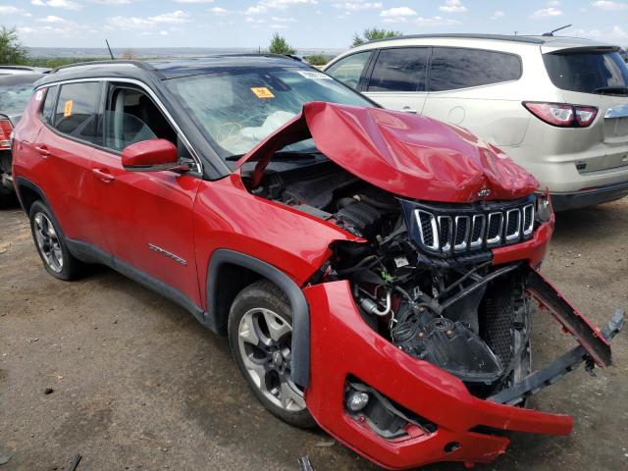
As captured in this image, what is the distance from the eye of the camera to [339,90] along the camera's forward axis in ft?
12.5

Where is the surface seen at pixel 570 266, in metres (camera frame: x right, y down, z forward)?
(2.17, 0.26, 4.47)

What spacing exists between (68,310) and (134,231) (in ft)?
4.21

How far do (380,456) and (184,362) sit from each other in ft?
5.24

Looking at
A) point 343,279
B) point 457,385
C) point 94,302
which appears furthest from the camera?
point 94,302

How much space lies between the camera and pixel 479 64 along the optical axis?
16.9 ft

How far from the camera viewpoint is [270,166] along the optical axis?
9.29 feet

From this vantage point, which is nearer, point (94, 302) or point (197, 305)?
point (197, 305)

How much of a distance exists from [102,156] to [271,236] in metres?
1.71

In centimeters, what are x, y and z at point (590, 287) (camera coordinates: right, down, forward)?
(214, 41, 408)

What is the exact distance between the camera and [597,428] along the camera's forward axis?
8.52 ft

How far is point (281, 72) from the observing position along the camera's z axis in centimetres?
360

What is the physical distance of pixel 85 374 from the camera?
3211 millimetres

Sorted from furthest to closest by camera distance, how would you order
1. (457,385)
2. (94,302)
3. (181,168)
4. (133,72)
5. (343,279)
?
(94,302)
(133,72)
(181,168)
(343,279)
(457,385)

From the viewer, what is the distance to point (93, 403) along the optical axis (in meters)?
2.93

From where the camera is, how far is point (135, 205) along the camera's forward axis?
3168mm

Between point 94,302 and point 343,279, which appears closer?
point 343,279

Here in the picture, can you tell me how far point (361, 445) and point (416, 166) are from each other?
3.87 feet

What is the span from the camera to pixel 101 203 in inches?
137

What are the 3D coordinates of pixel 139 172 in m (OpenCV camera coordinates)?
(-0.95, -0.35, 2.88)

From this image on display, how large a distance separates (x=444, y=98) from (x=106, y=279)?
12.0 feet

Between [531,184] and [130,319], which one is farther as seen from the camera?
[130,319]

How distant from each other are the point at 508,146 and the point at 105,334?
369cm
